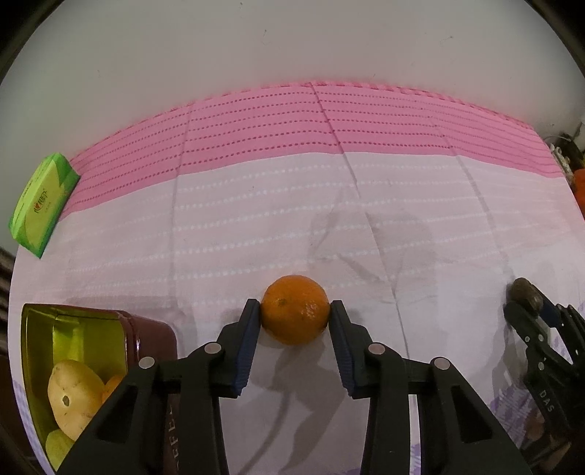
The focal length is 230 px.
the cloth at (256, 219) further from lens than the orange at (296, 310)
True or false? True.
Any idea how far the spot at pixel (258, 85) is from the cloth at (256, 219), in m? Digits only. 0.206
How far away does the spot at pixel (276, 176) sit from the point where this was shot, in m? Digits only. 0.176
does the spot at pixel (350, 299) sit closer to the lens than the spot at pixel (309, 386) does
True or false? False.
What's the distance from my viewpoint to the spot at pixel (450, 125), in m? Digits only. 0.216
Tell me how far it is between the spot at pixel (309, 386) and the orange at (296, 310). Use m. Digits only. 0.053
